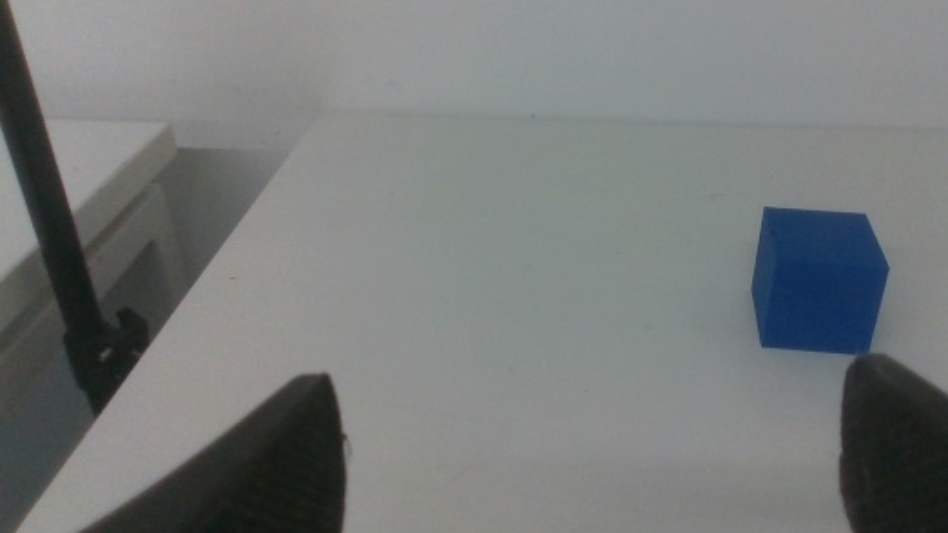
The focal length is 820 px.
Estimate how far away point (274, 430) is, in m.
0.098
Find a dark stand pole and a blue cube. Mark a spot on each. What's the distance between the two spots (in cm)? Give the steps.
Dark stand pole: pixel (58, 232), depth ≈ 39.6 cm
Blue cube: pixel (818, 280), depth ≈ 36.7 cm
Difference across the image ≈ 35.6 cm
Depth difference = 39.6 − 36.7 = 2.9 cm
Total distance = √(difference across the image² + depth difference²) = √(35.6² + 2.9²) = 35.7 cm
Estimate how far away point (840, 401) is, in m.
0.365
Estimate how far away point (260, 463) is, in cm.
9.2
